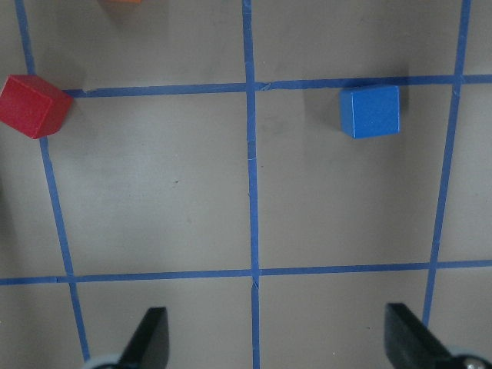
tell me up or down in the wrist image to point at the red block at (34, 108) up
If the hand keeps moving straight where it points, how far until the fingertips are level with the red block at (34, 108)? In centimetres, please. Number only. 21.7
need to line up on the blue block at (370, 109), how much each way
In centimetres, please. right by 11.4 and up by 11.6
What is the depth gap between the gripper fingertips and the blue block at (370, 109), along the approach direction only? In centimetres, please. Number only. 21.8
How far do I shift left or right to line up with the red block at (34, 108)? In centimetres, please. left by 23.1
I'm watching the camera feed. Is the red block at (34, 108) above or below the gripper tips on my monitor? above
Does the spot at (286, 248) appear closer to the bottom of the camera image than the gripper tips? no
